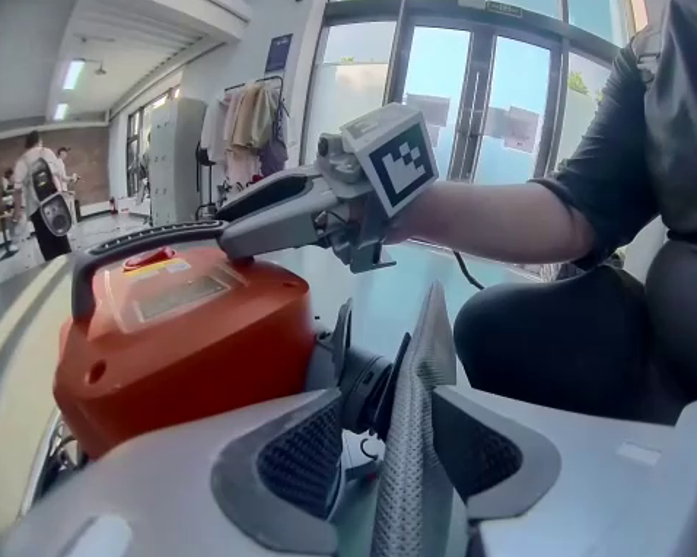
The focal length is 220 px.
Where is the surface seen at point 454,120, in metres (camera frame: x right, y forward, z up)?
(0.900, 1.588, 1.455)

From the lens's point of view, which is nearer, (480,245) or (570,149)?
(480,245)

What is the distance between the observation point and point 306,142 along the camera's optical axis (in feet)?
7.278

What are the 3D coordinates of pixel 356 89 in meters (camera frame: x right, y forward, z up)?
(0.010, 1.837, 1.906)

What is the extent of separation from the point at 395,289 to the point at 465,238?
0.960 meters

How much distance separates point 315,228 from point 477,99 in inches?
90.50

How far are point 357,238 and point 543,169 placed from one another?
2.282m

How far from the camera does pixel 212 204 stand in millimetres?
2372

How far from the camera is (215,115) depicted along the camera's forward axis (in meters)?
1.829

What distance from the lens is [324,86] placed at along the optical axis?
193.9cm

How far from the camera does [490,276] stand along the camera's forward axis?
1.489 metres

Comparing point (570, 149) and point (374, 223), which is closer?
point (374, 223)

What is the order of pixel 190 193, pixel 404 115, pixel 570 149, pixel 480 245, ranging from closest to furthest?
1. pixel 404 115
2. pixel 480 245
3. pixel 570 149
4. pixel 190 193

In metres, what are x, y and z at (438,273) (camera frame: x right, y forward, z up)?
(0.614, 1.424, 0.037)

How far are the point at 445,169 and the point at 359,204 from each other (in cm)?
205.5

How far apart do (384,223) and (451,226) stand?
0.295 ft

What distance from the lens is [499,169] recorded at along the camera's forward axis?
5.148 ft

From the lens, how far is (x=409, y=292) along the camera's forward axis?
1.155m

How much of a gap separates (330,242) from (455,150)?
2079mm

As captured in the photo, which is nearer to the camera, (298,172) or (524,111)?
(298,172)

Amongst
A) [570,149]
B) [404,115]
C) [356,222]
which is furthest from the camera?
[570,149]

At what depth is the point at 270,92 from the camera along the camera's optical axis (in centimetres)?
164.3

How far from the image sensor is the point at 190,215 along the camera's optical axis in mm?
2447
